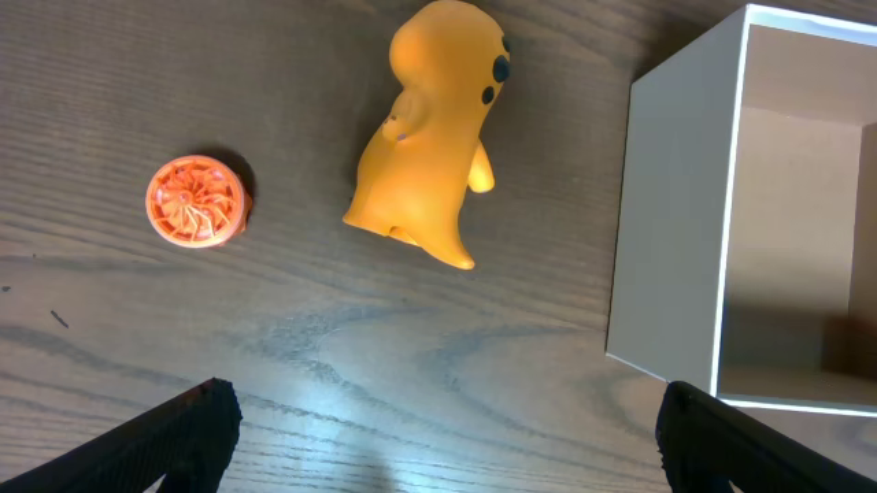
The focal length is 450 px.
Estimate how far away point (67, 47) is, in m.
0.261
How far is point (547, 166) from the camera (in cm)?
29.7
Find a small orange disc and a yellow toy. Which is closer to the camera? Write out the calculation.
Small orange disc: at (199, 203), depth: about 24.6 cm
Yellow toy: at (425, 156), depth: about 22.0 cm
Comparison: 22.0 < 24.6
Closer: yellow toy
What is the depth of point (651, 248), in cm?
26.1
